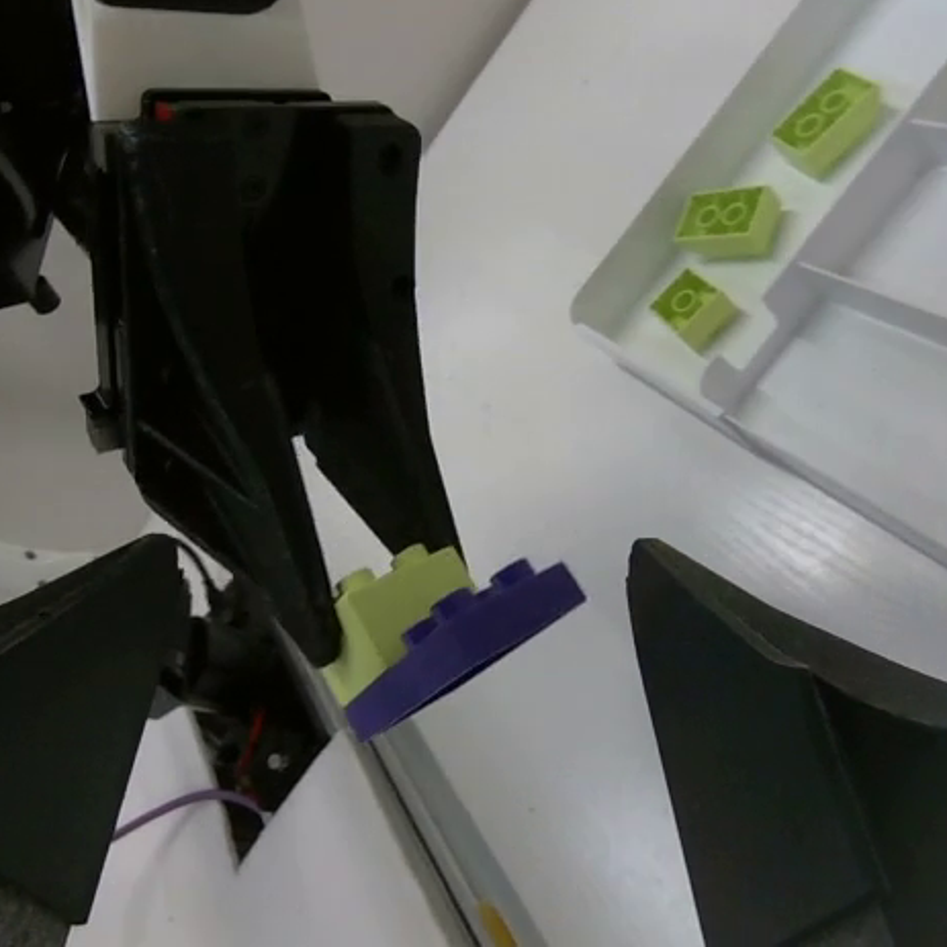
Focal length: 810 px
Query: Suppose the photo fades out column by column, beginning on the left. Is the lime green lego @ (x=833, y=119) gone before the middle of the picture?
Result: no
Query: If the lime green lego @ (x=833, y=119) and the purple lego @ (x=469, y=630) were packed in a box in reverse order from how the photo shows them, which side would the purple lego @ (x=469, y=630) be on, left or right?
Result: right
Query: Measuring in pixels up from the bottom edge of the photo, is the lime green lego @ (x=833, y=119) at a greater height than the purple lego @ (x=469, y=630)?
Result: yes
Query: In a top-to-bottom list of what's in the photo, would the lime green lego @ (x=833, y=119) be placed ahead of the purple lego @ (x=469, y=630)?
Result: yes
